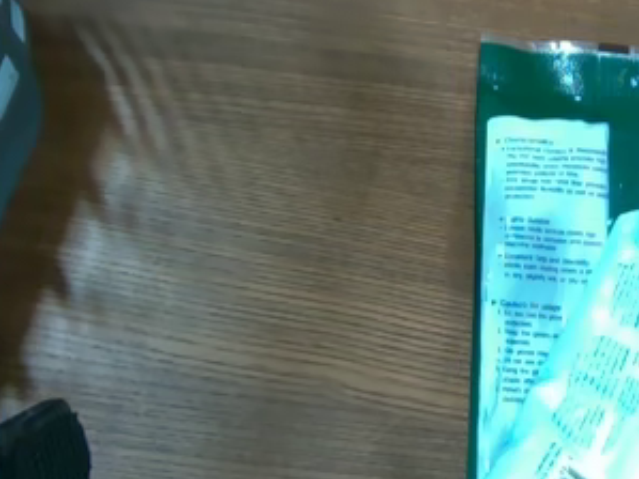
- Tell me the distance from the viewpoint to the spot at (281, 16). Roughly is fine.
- roughly 12 in
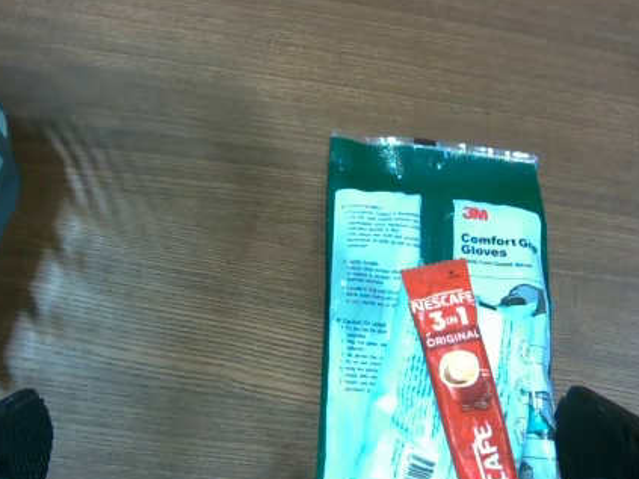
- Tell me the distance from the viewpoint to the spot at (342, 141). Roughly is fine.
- roughly 12 in
